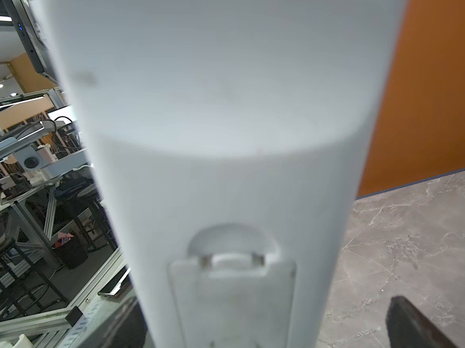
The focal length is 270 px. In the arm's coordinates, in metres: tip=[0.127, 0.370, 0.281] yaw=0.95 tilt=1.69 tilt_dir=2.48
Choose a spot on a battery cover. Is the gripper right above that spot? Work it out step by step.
Battery cover: pixel (232, 322)
Going straight down, the gripper lands: below the picture
Offset right in the picture ≈ 0.003 m
Offset up in the picture ≈ -0.028 m (as if seen from straight overhead; perspective puts the point's pixel above the landing spot)
Picture right, in the arm's axes = (cos(yaw), sin(yaw)) = (cos(0.95), sin(0.95)) = (0.582, 0.813)
Picture up, in the arm's axes = (-sin(yaw), cos(yaw)) = (-0.813, 0.582)
Move = offset right × picture right + offset up × picture up = 0.003 × (0.582, 0.813) + (-0.028) × (-0.813, 0.582) = (0.025, -0.014) m
Target = tip + move = (0.127, 0.370) + (0.025, -0.014) = (0.152, 0.356) m
Length of the move = √(0.025² + (-0.014)²) = 0.029 m
Lined up (within 0.02 m)? 0.029 ≥ 0.02, so no
